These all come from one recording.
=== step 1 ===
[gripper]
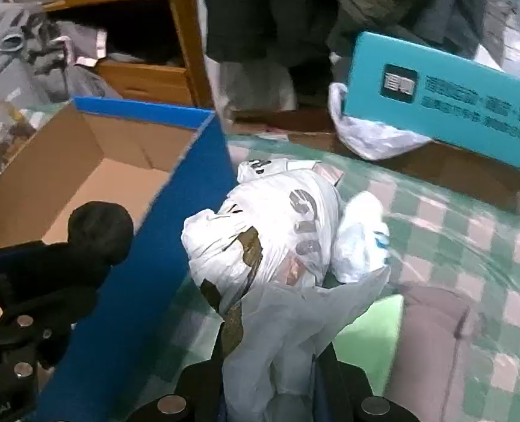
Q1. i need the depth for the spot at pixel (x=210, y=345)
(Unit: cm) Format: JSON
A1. {"answer_cm": 30.6}

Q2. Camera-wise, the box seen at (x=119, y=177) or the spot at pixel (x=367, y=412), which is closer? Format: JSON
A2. {"answer": "spot at pixel (x=367, y=412)"}

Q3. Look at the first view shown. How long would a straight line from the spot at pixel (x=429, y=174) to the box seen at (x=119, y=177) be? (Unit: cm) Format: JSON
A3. {"answer_cm": 48.5}

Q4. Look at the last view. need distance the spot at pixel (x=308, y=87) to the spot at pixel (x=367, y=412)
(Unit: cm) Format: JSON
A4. {"answer_cm": 91.7}

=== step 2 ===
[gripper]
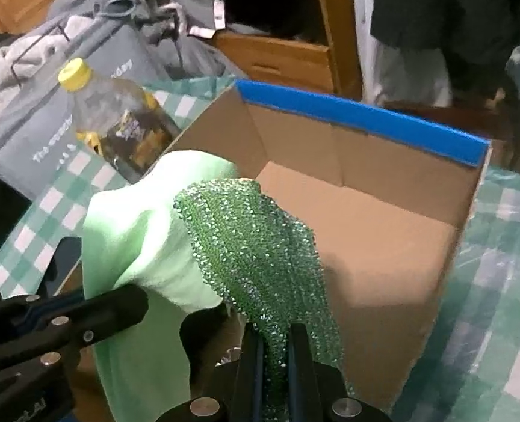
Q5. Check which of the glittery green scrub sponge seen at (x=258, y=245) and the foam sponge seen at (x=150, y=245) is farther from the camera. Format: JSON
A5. {"answer": "foam sponge"}

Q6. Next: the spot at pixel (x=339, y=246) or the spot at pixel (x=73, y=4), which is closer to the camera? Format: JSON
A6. {"answer": "spot at pixel (x=339, y=246)"}

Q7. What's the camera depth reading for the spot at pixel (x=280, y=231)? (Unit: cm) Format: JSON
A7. {"answer_cm": 14.0}

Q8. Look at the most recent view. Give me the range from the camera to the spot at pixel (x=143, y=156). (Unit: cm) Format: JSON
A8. {"answer_cm": 34.1}

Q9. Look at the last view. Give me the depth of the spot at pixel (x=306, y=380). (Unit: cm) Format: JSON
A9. {"answer_cm": 8.6}

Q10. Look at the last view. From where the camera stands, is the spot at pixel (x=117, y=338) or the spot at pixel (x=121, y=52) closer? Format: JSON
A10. {"answer": "spot at pixel (x=117, y=338)"}

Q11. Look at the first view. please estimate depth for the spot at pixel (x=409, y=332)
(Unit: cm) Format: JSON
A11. {"answer_cm": 26.6}

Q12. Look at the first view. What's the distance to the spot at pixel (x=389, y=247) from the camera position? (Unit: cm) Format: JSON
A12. {"answer_cm": 36.2}

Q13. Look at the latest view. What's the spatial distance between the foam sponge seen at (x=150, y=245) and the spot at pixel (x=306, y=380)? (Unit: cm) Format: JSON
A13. {"answer_cm": 9.3}

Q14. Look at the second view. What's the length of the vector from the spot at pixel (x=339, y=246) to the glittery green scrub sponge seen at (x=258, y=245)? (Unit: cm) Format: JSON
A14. {"answer_cm": 20.4}

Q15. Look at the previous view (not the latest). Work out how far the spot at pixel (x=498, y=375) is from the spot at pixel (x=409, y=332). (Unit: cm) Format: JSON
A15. {"answer_cm": 12.2}

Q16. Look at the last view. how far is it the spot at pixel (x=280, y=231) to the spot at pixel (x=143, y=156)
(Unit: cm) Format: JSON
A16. {"answer_cm": 24.2}

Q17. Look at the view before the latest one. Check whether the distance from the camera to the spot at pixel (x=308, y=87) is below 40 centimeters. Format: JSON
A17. {"answer": false}

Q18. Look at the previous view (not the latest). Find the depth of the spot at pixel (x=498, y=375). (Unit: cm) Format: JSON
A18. {"answer_cm": 27.3}

